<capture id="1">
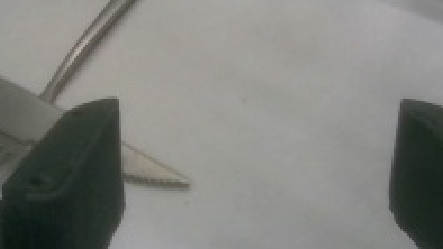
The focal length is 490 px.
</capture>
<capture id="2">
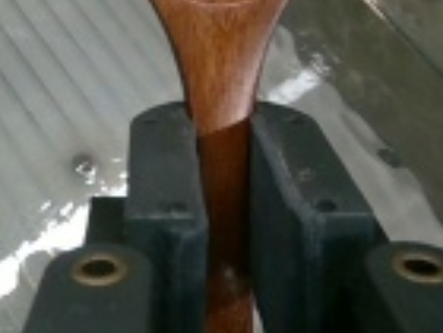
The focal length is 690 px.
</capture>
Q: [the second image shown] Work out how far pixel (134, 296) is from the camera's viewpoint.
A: Approximately 6.6 centimetres
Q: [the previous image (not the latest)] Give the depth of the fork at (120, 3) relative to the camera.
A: Approximately 23.5 centimetres
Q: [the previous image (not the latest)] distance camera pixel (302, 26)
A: Approximately 21.5 centimetres
